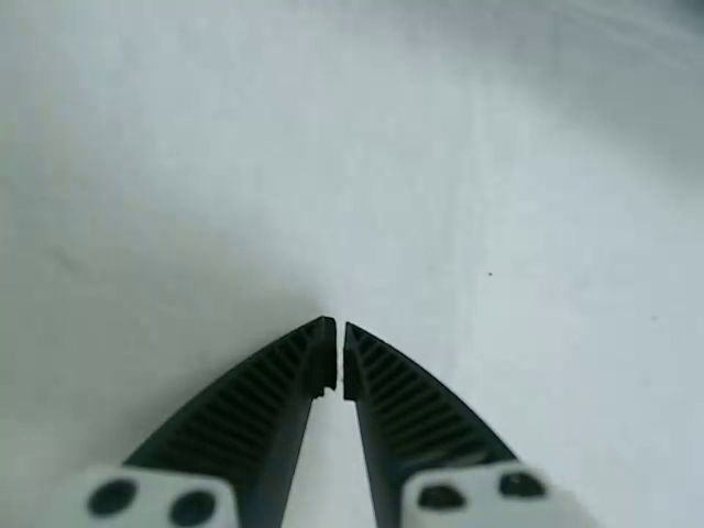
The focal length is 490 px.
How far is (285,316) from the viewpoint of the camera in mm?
126

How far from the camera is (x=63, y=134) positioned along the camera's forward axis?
11.5cm

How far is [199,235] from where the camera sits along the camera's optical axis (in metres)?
0.12

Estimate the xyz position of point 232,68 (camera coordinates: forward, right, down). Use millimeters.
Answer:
(123, -32, -48)

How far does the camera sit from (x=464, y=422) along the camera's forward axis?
93 millimetres

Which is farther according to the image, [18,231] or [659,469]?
[659,469]

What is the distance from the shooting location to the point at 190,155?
0.12 metres

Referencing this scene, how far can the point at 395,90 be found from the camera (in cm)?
13.1

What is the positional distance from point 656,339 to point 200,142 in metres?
0.14

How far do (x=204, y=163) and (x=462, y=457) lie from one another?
0.09 metres

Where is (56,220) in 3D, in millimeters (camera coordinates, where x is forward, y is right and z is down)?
(115, -71, -10)

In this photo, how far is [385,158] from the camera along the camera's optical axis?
13.1 cm

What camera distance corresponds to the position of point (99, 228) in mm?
117

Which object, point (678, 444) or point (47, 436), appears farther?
point (678, 444)

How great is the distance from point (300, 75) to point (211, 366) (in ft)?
0.25

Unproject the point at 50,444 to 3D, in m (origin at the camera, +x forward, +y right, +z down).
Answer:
(0.117, -0.073, 0.042)

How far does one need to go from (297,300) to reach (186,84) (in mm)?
59

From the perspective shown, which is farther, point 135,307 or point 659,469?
point 659,469

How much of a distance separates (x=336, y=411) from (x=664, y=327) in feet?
0.33

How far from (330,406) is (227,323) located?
0.111ft

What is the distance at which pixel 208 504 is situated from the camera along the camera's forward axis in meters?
0.07
